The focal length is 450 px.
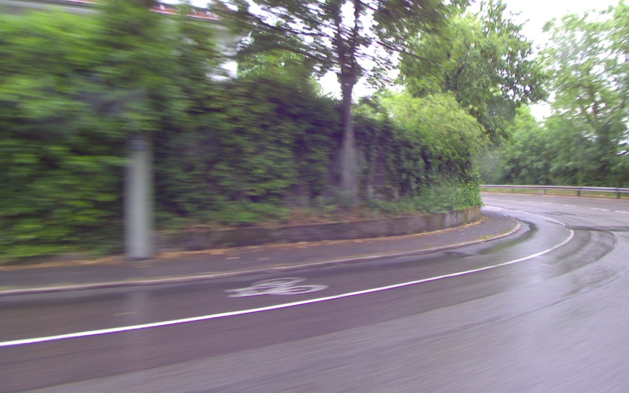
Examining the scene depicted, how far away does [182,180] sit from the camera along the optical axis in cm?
916

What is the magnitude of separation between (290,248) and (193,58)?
13.8 feet

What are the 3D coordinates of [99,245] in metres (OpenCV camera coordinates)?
(-3.68, 0.81, 8.11)

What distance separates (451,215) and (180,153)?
31.6 ft

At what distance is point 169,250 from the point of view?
27.6ft

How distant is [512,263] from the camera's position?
844cm

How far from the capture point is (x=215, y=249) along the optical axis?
8773 millimetres

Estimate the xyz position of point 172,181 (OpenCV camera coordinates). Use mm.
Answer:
(-2730, -297, 8947)

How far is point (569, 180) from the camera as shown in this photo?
3925 cm

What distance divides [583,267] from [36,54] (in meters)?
9.86

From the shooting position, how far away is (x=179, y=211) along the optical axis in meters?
9.29

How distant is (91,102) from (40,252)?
8.16ft

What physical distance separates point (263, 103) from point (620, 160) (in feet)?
112

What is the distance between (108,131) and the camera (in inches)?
300

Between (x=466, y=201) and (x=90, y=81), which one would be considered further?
(x=466, y=201)

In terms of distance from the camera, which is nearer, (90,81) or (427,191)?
(90,81)

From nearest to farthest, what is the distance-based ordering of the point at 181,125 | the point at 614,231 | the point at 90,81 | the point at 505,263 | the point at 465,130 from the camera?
the point at 90,81, the point at 505,263, the point at 181,125, the point at 614,231, the point at 465,130

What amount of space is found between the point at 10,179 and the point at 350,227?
6793mm

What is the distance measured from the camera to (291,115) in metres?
10.8

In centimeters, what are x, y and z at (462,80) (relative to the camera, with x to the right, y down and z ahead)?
(727, -548, 2120)

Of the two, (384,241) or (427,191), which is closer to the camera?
(384,241)

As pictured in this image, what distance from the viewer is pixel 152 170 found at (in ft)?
28.4

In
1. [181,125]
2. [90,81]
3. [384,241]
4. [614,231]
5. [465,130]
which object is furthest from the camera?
[465,130]
